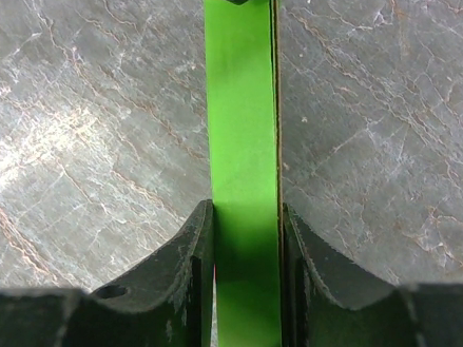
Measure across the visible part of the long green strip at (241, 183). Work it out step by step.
Real span ≈ 2.1 cm
Edges: (212, 184), (277, 183)
Apparent span = √((277 - 212)² + (184 - 183)²) = 65 px
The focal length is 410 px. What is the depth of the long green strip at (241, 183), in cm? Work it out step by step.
Depth = focal length × real span / apparent span = 410 × 2.1 / 65 = 13.2 cm
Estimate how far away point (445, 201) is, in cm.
22.2
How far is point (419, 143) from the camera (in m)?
0.221
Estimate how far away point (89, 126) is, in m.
0.209
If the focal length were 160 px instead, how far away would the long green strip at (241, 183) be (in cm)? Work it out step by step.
Depth = focal length × real span / apparent span = 160 × 2.1 / 65 = 5.2 cm
